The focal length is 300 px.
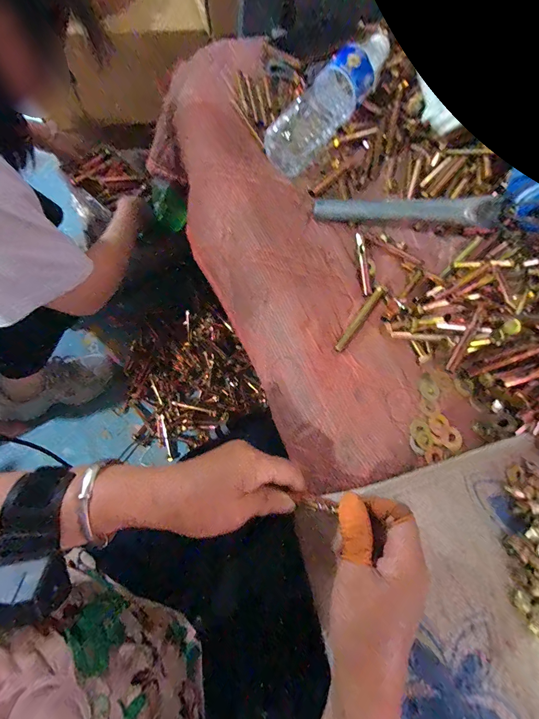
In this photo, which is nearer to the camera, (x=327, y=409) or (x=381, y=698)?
(x=381, y=698)

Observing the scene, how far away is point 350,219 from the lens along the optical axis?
0.38 m

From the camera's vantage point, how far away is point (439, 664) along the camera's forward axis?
0.25 metres

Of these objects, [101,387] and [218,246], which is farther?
[101,387]

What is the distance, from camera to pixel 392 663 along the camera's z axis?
0.625 feet

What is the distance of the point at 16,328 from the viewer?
0.49m

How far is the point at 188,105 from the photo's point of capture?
0.44m

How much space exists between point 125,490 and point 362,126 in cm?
53.8

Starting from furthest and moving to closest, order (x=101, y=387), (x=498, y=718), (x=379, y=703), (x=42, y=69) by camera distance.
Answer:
(x=101, y=387), (x=42, y=69), (x=498, y=718), (x=379, y=703)

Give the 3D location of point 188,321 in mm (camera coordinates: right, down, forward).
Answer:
(-209, -99, 781)

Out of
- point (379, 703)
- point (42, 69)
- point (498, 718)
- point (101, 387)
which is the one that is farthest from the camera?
point (101, 387)

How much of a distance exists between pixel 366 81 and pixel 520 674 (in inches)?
25.02

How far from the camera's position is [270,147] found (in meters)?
0.38

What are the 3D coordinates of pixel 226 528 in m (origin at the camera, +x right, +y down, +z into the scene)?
(-0.032, 0.125, 0.225)

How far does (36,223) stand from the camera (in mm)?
360

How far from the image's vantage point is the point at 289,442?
0.33 meters

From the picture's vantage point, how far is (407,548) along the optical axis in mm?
212

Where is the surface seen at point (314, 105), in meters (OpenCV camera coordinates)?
(0.061, -0.340, 0.404)

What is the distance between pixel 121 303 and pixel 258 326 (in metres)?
0.54

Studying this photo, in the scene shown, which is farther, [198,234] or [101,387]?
[101,387]

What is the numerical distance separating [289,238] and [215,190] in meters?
0.13

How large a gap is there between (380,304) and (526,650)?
34.5 centimetres

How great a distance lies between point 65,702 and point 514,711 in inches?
13.18
